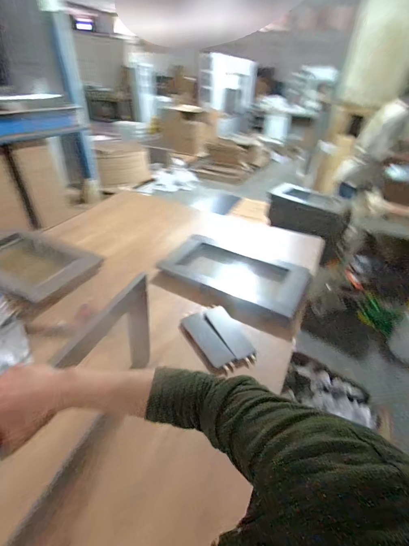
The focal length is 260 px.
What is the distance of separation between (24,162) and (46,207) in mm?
388

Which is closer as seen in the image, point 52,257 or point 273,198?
point 52,257

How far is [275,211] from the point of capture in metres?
1.978

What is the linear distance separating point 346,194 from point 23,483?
7.674ft

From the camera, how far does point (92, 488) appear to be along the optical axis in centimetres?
47.3

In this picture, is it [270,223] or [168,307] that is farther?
[270,223]

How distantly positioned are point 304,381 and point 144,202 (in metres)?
1.392

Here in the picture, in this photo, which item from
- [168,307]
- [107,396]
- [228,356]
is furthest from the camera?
[168,307]

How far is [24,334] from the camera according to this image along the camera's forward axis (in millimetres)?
755

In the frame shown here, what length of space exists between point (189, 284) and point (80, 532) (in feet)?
2.373

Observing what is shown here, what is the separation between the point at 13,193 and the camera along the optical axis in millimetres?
1903

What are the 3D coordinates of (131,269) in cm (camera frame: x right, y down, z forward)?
(-28.6, -1.5, 101.1)

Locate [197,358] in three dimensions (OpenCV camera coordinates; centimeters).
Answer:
(-1.9, 23.8, 72.7)

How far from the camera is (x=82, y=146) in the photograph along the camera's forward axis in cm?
241.8

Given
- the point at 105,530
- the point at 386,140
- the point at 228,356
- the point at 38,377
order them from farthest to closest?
1. the point at 386,140
2. the point at 228,356
3. the point at 105,530
4. the point at 38,377

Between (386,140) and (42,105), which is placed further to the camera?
(42,105)

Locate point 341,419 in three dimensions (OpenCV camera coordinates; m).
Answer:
(0.535, 0.570, 1.010)

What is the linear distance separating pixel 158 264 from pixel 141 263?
0.065 metres

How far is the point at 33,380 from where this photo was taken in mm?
316

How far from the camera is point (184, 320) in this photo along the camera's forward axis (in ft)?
2.653

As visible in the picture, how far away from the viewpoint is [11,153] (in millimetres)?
2000

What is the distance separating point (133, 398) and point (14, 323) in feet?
2.073

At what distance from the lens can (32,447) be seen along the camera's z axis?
0.540 meters
